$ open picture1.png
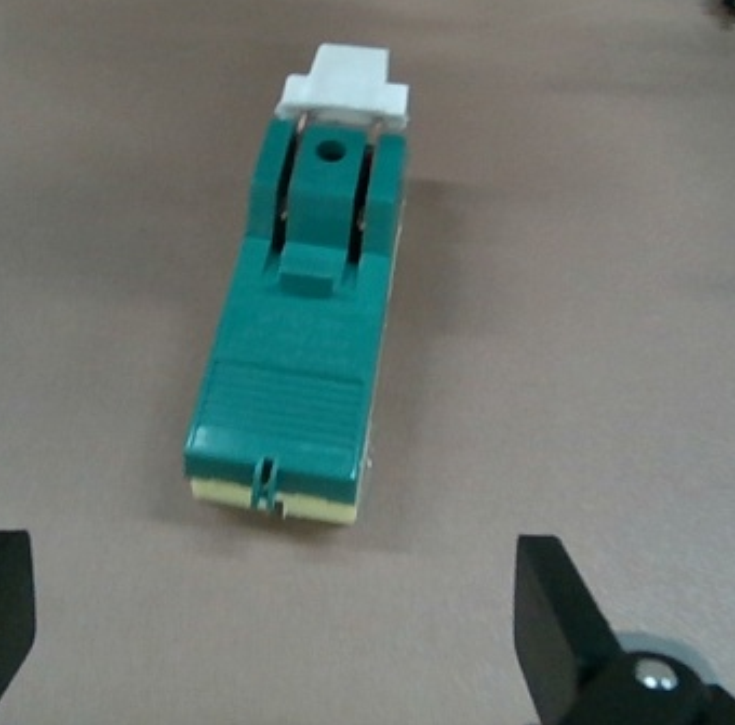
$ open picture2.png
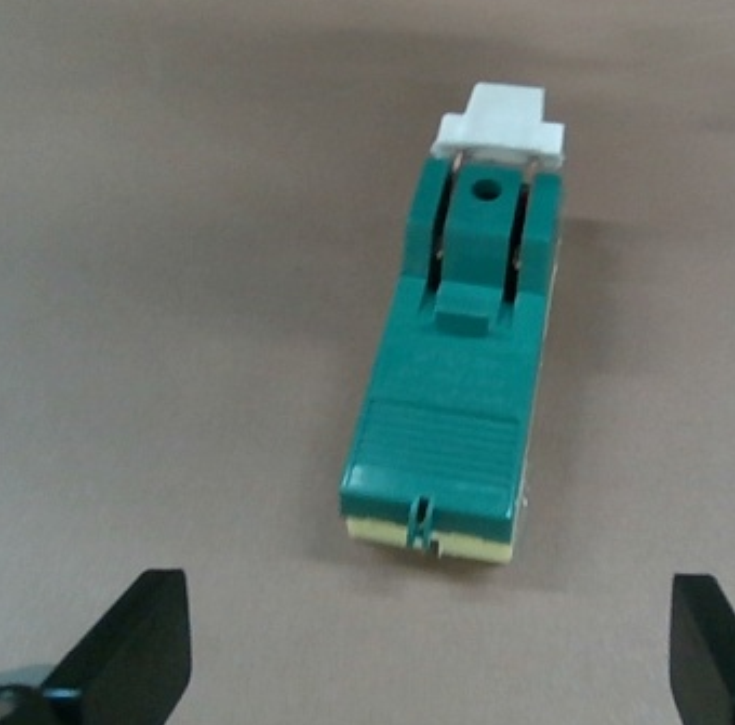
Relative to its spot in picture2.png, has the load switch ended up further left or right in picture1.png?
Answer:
Left
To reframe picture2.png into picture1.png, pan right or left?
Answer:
Right
